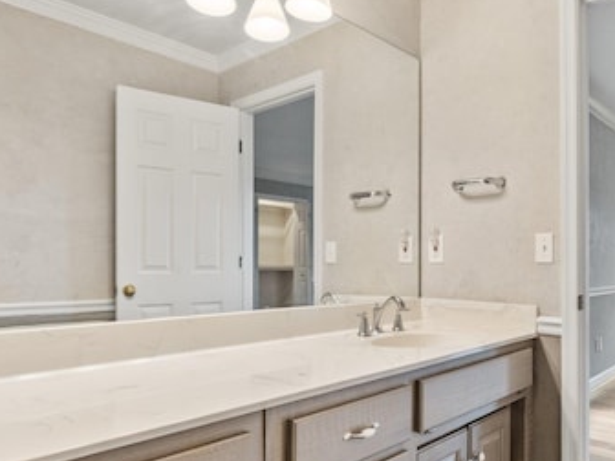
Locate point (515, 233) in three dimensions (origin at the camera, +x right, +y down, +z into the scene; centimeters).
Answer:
(85, 1, 204)

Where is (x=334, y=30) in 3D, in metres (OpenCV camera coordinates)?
(0.12, -0.78, 2.12)

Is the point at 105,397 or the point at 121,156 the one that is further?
the point at 121,156

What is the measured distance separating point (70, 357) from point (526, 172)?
1.68 metres

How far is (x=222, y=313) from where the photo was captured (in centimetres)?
169

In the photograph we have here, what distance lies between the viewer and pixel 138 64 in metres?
1.54

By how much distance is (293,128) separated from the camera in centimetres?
197

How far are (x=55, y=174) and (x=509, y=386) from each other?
1570mm

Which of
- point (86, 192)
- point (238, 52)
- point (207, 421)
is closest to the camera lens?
point (207, 421)

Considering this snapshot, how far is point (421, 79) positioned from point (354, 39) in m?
0.44

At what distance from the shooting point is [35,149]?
4.42 ft

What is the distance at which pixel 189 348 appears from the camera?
160cm

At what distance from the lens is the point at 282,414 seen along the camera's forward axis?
1117mm

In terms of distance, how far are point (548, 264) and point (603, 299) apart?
9.98 ft

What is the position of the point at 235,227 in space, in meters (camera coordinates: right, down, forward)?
(-0.22, 0.00, 1.73)

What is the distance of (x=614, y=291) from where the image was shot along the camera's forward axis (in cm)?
463

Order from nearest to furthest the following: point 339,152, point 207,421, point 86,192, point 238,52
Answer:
point 207,421 → point 86,192 → point 238,52 → point 339,152

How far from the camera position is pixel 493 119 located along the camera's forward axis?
215cm

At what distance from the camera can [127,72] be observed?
5.00ft

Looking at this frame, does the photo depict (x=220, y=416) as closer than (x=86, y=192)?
Yes

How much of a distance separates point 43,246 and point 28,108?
0.32 m

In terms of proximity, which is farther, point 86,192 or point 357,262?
point 357,262

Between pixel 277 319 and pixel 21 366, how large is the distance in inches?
30.8
